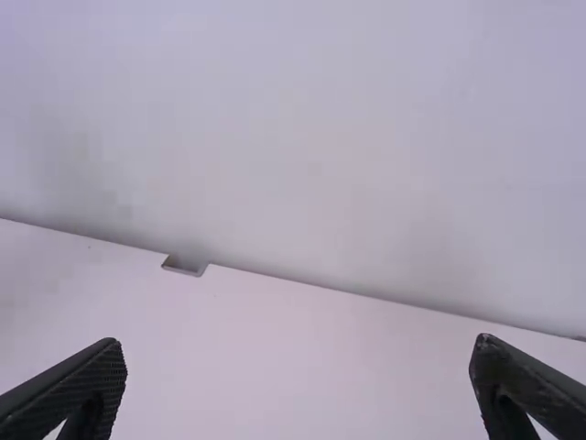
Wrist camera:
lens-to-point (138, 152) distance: 49.0cm
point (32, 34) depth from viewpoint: 42.5cm
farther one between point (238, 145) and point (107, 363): Point (238, 145)
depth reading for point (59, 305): 45.9cm
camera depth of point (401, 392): 40.1cm
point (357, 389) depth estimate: 40.0cm
